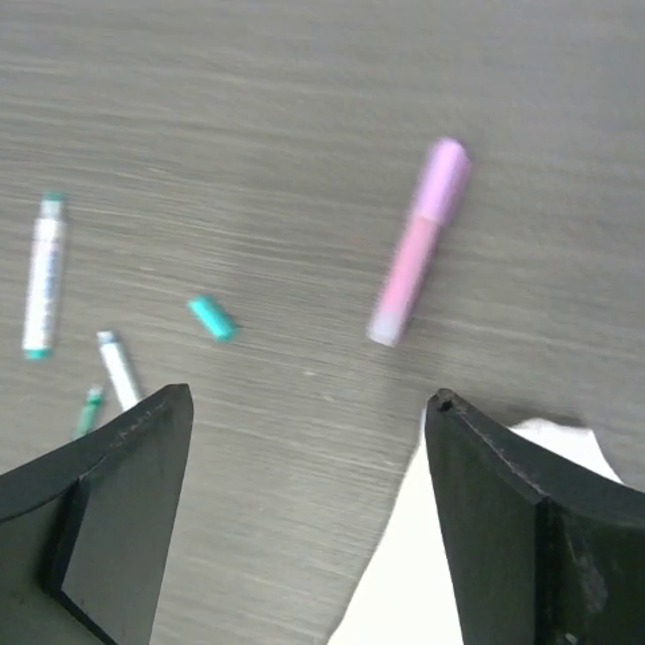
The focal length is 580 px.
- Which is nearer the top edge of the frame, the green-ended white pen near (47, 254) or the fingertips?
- the green-ended white pen near (47, 254)
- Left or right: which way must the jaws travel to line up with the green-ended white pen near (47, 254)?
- left
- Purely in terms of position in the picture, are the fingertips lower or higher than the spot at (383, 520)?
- higher
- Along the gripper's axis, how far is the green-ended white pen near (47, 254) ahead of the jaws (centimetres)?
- 20.4 centimetres
